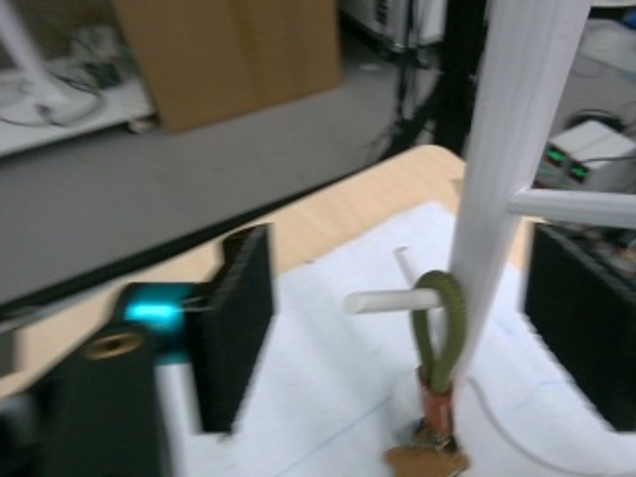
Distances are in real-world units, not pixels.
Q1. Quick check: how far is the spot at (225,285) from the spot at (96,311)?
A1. 34.2 centimetres.

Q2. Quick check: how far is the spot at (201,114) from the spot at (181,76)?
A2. 16.5 centimetres.

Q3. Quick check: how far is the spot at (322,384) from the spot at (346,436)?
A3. 3.7 centimetres.

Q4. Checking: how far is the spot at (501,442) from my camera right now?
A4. 23.8 centimetres.

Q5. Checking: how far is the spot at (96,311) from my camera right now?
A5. 37.4 centimetres.

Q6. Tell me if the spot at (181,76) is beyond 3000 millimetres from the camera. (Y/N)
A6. N.

